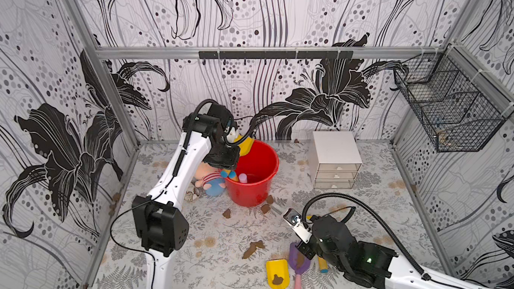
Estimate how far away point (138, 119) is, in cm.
117.6
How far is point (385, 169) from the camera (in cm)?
113.4
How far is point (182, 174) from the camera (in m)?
0.57
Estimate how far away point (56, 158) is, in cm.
76.9
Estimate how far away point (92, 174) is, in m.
0.95
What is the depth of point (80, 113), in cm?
88.0
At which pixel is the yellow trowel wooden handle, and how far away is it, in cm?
(278, 270), 86.3 cm
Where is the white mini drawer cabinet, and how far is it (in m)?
(336, 161), 0.973 m
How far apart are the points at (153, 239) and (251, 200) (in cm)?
48.0
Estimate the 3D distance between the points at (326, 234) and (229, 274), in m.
0.43
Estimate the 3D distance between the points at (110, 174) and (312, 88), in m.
0.86
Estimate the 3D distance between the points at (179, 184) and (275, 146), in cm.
72.2
